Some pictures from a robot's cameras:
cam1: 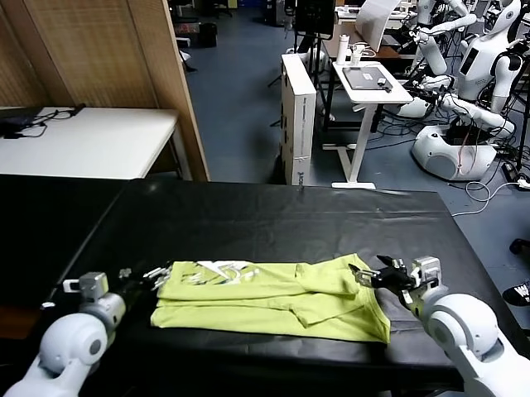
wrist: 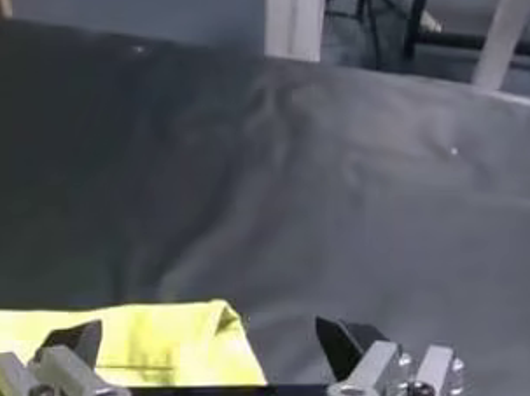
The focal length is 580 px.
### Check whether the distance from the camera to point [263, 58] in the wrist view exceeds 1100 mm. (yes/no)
No.

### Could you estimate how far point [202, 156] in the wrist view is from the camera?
412 mm.

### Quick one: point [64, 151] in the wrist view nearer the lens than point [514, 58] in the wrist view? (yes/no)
Yes.

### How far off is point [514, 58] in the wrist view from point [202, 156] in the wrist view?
2218 mm.

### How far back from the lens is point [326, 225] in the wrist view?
366 mm.

